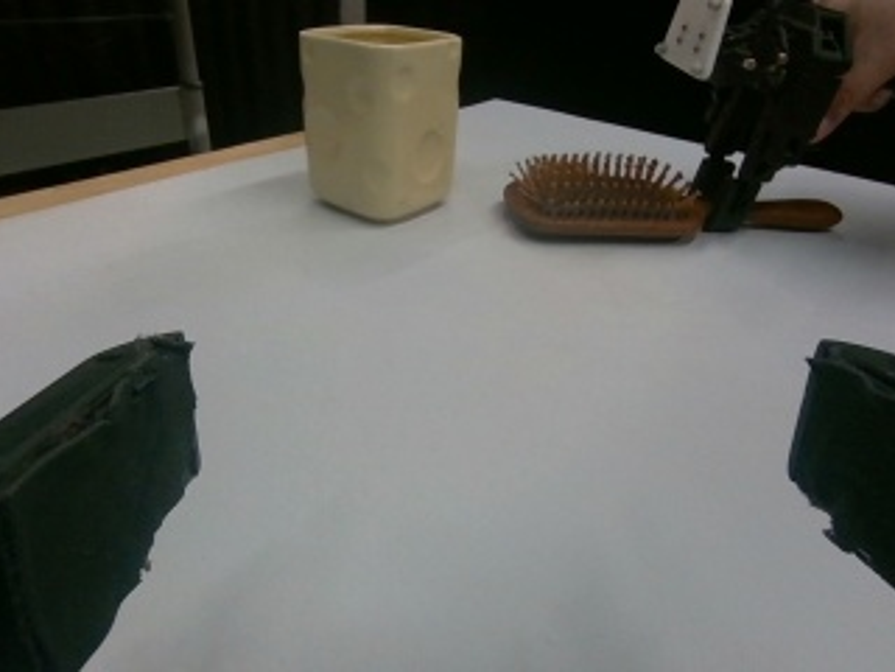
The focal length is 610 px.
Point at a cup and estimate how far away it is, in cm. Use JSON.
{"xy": [381, 71], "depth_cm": 34.6}
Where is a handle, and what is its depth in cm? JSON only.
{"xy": [795, 214], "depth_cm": 42.8}
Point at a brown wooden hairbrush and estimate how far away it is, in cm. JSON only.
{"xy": [599, 194], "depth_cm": 41.1}
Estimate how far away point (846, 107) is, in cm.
36.7
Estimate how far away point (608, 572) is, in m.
0.19
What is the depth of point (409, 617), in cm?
17.3
